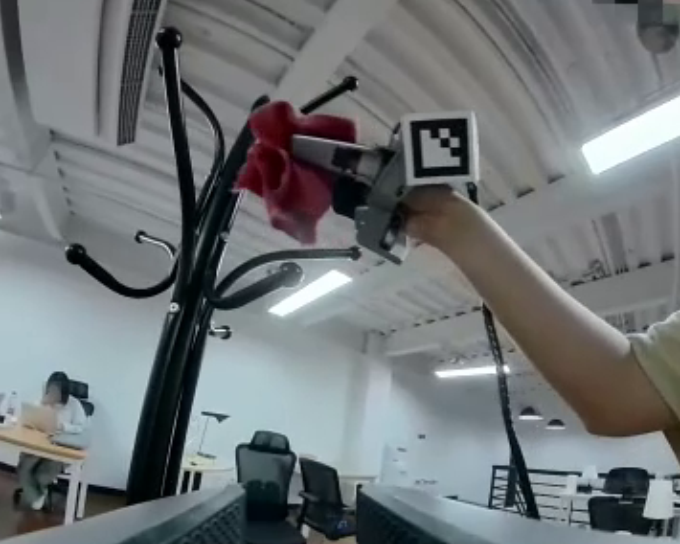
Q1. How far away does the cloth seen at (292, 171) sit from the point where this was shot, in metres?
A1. 0.319m

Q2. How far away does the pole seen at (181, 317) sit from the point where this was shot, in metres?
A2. 0.250m

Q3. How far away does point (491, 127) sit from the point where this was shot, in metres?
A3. 1.664m

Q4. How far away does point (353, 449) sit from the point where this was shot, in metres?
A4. 3.746m

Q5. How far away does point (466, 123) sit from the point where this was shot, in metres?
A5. 0.257m

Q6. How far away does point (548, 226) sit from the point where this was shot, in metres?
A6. 1.857m

